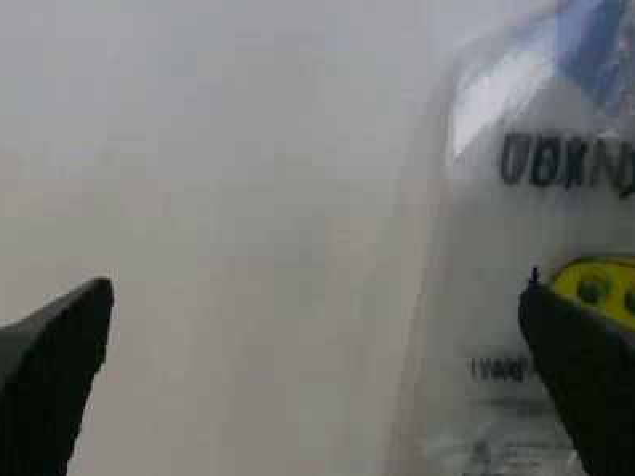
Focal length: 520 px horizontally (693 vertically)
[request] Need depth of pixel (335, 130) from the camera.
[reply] 46.7 cm
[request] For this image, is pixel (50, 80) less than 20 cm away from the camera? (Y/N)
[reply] N
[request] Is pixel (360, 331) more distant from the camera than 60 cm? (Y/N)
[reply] N
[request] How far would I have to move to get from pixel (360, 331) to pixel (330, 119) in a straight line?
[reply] 15.5 cm
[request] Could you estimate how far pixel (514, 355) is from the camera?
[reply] 47.3 cm
